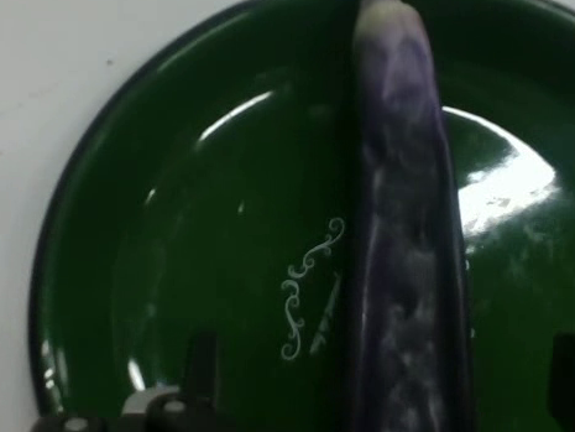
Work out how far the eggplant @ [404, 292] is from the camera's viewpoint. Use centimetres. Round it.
23 cm
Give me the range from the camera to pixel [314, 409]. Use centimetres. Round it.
25 cm
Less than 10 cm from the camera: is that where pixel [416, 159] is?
nope
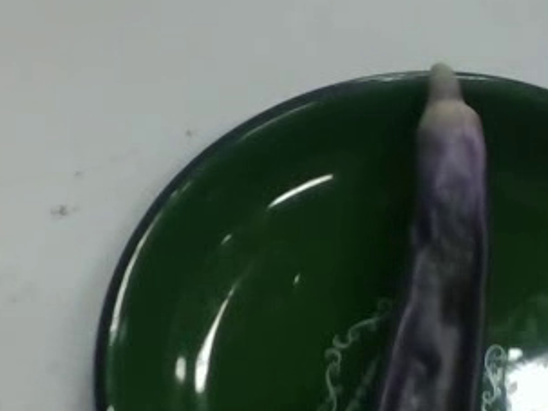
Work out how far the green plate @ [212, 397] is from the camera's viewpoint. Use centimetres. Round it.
40 cm
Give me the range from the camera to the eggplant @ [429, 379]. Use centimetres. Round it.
35 cm
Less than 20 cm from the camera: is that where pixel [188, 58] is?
nope
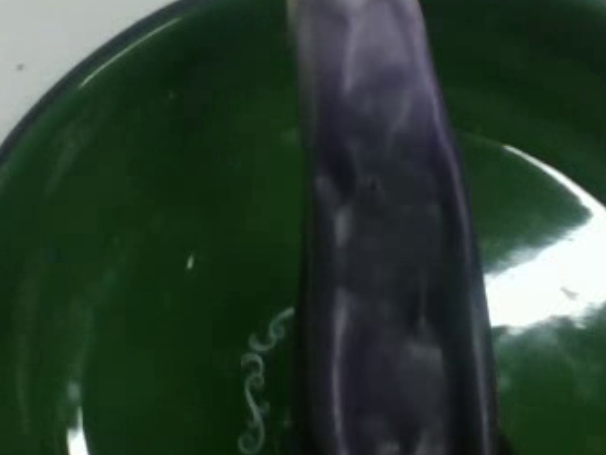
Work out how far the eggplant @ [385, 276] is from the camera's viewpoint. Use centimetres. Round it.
16 cm
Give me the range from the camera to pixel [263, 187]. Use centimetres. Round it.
31 cm
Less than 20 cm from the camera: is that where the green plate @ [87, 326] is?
nope
